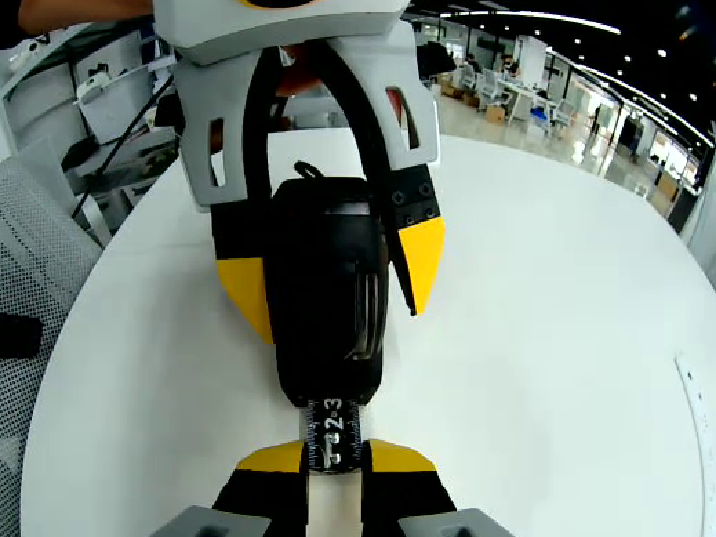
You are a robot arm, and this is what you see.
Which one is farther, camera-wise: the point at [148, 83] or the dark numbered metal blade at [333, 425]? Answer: the point at [148, 83]
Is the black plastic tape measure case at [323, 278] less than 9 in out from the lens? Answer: yes
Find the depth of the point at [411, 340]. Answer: 6.5 in
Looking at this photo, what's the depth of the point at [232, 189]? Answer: 4.1 in
